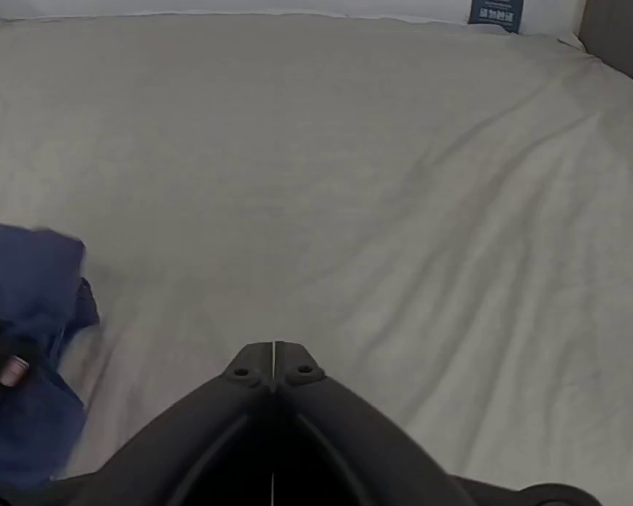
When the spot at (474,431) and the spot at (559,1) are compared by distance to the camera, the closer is the spot at (474,431).
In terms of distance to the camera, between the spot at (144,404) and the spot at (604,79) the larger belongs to the spot at (604,79).
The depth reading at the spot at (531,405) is 28 cm.
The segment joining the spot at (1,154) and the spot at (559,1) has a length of 151 cm.
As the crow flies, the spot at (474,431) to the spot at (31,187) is 50 cm.
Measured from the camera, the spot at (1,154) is 43 cm away.
